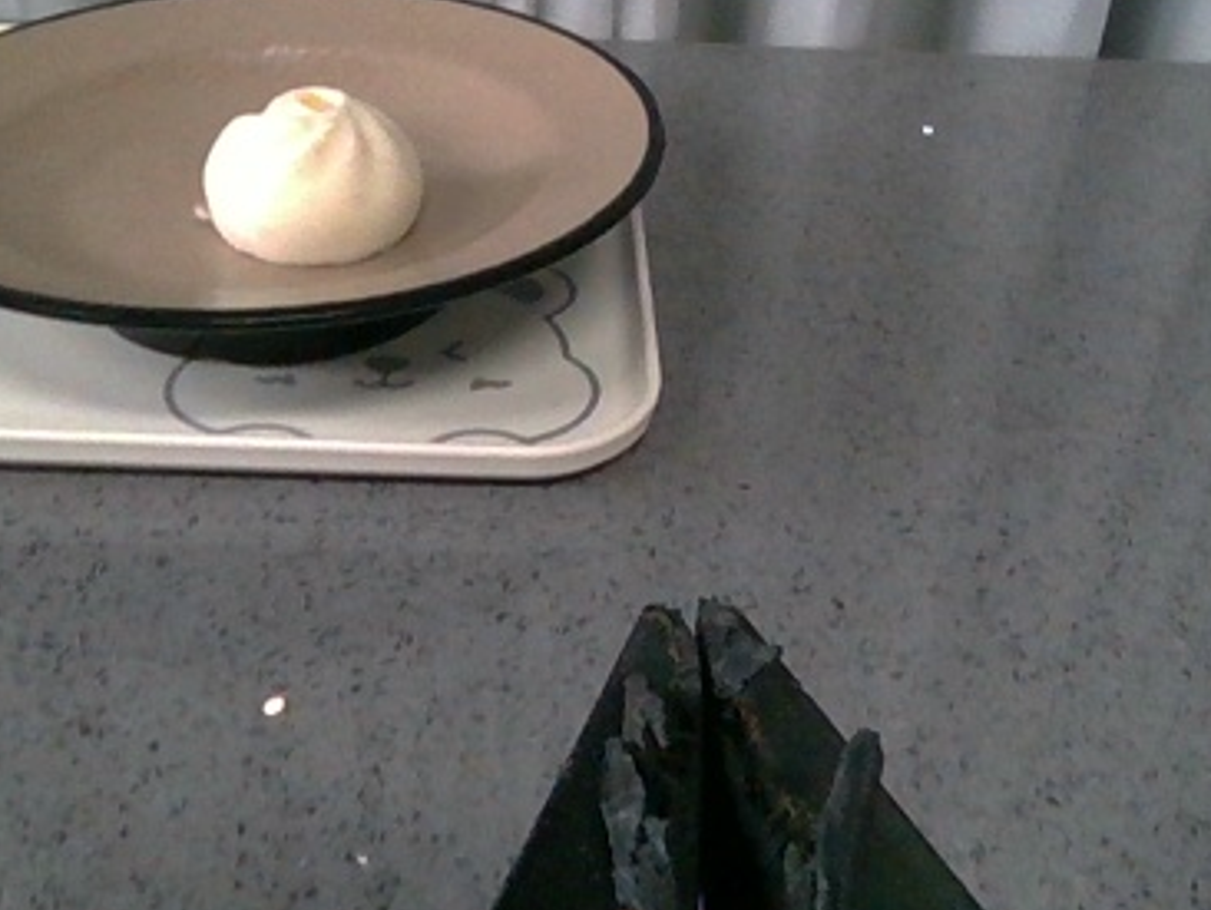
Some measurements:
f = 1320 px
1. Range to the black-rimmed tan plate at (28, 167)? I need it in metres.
0.394m
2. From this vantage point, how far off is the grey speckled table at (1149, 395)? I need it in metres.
0.365m
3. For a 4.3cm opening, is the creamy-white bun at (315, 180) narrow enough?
No
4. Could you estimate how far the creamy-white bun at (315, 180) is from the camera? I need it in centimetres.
35.2cm
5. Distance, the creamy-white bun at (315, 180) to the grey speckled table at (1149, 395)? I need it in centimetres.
23.7cm
